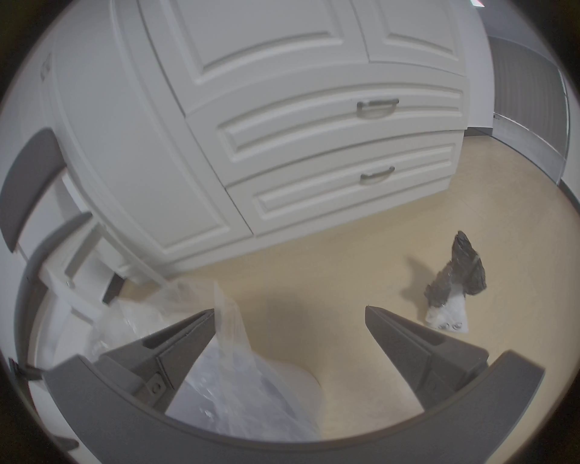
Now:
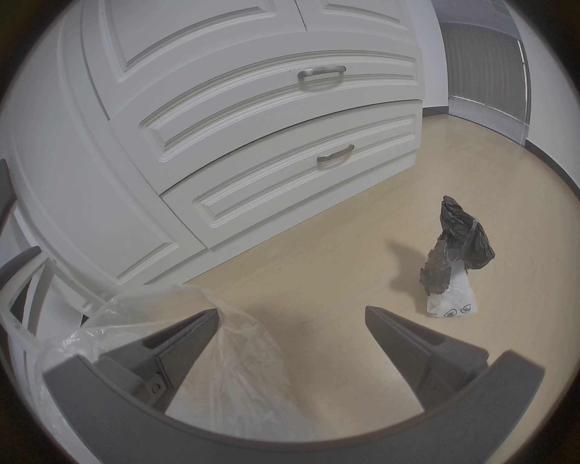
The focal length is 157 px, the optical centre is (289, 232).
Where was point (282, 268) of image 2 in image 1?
[315, 262]
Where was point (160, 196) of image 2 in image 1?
[225, 188]
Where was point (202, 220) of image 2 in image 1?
[256, 211]
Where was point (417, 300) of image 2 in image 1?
[420, 309]
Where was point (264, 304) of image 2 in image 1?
[296, 289]
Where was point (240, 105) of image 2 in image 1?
[306, 125]
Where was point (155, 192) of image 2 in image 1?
[221, 184]
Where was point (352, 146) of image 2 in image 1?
[392, 168]
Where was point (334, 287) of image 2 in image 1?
[355, 285]
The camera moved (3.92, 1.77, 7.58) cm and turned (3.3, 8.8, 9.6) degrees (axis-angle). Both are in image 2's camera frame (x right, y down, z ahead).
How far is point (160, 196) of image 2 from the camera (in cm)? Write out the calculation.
In image 1: (225, 188)
Lens distortion: too large to triangulate
Estimated depth: about 26.1 cm
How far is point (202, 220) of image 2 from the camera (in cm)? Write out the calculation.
In image 1: (256, 211)
Lens distortion: too large to triangulate
Estimated depth: about 33.4 cm
